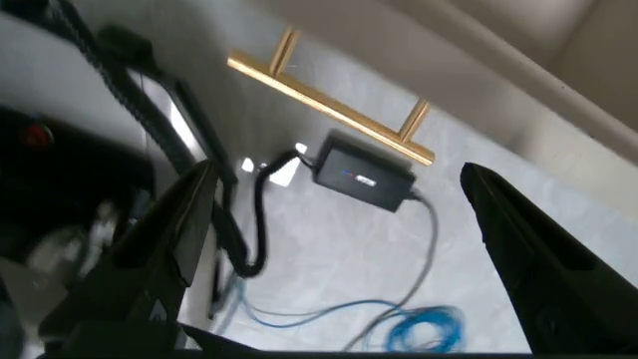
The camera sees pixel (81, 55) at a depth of 13.3 in.
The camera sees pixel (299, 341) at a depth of 35.3 in.
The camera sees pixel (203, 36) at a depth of 21.8 in.
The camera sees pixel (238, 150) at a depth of 25.3 in.
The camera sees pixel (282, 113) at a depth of 24.4 in.
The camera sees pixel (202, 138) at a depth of 15.7 in.
